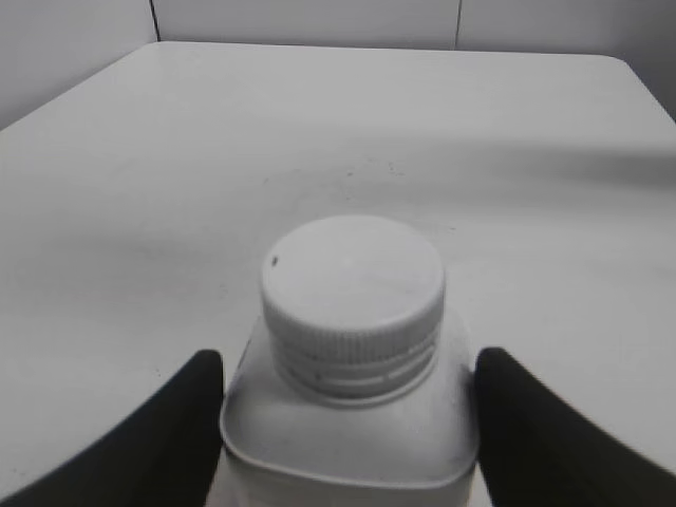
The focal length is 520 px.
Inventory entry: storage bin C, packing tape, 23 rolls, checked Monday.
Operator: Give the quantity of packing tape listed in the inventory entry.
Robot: 23 rolls
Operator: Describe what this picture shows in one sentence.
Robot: A white bottle with a round screw cap sits between two dark gripper fingers, with a pale, lightly marked surface behind it.
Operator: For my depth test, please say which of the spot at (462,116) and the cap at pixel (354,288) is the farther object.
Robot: spot at (462,116)
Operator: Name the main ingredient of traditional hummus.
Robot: Chickpeas
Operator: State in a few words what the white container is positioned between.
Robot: Two dark gripper fingers
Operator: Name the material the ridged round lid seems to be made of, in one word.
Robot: Plastic
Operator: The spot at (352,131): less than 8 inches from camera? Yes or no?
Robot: no
